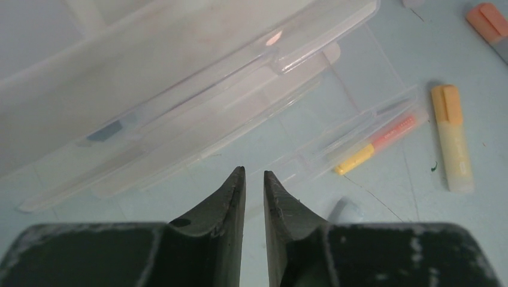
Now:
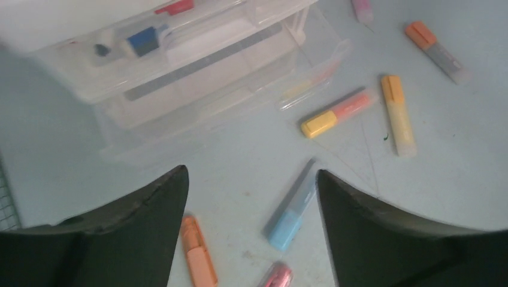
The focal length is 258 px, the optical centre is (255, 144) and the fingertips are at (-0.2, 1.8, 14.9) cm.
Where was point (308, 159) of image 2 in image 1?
[337, 201]
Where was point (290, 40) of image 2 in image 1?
[321, 61]
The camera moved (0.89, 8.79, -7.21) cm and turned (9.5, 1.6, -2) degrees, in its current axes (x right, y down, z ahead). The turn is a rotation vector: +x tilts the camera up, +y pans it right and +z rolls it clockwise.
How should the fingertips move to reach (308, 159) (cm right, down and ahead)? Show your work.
In image 1: (337, 201)
Lens distortion: small
Corrected for the turn = (337, 201) rotated by (-9.5, -1.6, 2) degrees = (330, 250)
Disparity in y = 250 − 159 = 91 px
Pixels from centre = 250 − 144 = 106 px
Depth = (focal length × move down − pixels from centre × move ahead) ÷ disparity = (258 × 8.79 − 106 × (-7.21)) ÷ 91 = (2267.82 − (-764.26)) ÷ 91 = 3032.08 ÷ 91 = 33.3 cm
Right of the camera = (x − centre x) × depth ÷ focal length = (308 − 255) × 33.3 ÷ 258 = 6.8 cm
Down from the camera = (y − centre y) × depth ÷ focal length = (159 − 144) × 33.3 ÷ 258 = 1.9 cm
From the fingertips = (right, down, depth) − fingertips = (6.8, 1.9, 33.3) − (-0.2, 1.8, 14.9) = (7.0, 0.1, 18.4) cm
Would the fingertips close on that exact spot? no
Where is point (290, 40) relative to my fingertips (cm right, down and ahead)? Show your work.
In image 1: (321, 61)
Lens distortion: small
Corrected for the turn = (321, 61) rotated by (-9.5, -1.6, 2) degrees = (313, 109)
Disparity in y = 109 − 40 = 69 px
Pixels from centre = 109 − 144 = -35 px
Depth = (focal length × move down − pixels from centre × move ahead) ÷ disparity = (258 × 8.79 − (-35) × (-7.21)) ÷ 69 = (2267.82 − 252.35) ÷ 69 = 2015.47 ÷ 69 = 29.2 cm
Right of the camera = (x − centre x) × depth ÷ focal length = (290 − 255) × 29.2 ÷ 258 = 4.0 cm
Down from the camera = (y − centre y) × depth ÷ focal length = (40 − 144) × 29.2 ÷ 258 = -11.8 cm
From the fingertips = (right, down, depth) − fingertips = (4.0, -11.8, 29.2) − (-0.2, 1.8, 14.9) = (4.2, -13.6, 14.3) cm
Would the fingertips close on that exact spot? no
